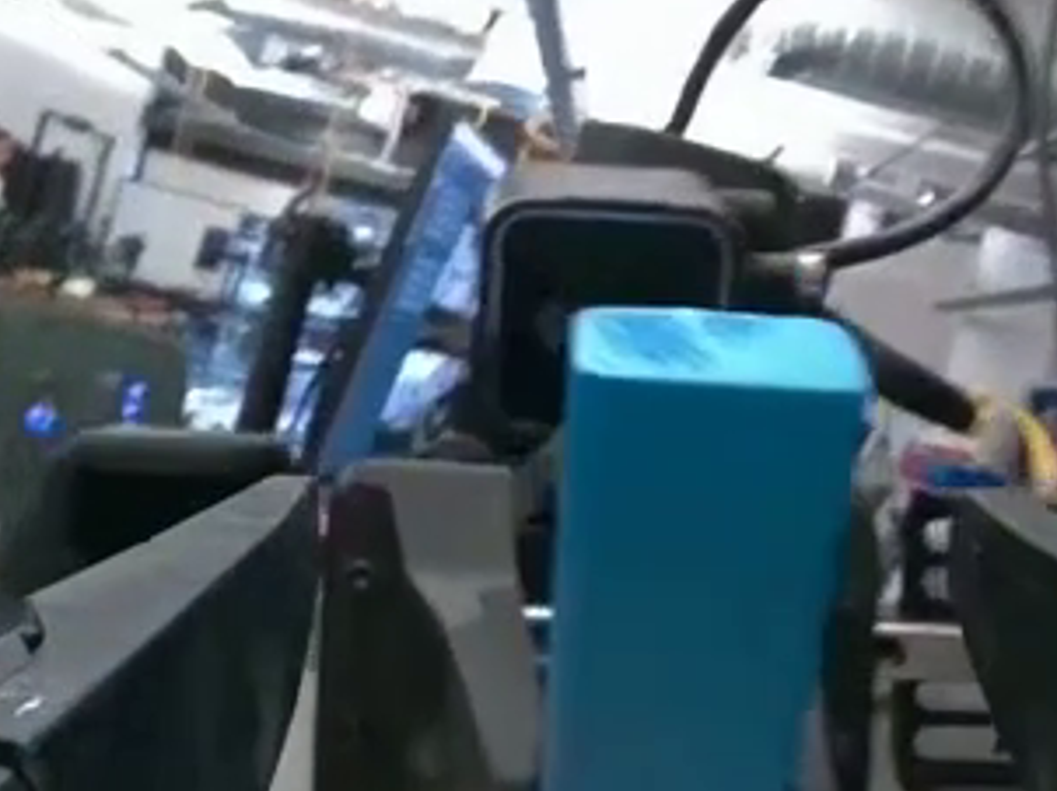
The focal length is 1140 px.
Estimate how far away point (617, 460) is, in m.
0.094
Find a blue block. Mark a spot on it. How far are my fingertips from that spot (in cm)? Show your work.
Where the fingertips would meet: pixel (656, 542), depth ≈ 11.0 cm
Blue block: pixel (719, 400), depth ≈ 9.2 cm
Ahead = object depth - fingertip depth = 9.2 - 11.0 = -1.8 cm
Right of the fingertips ≈ 0.3 cm
Down from the fingertips ≈ -1.4 cm
Distance = sqrt(ahead^2 + right^2 + down^2) = sqrt((-1.8)^2 + 0.3^2 + (-1.4)^2) = 2.3 cm
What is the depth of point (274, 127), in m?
4.738
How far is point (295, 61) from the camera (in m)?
4.733
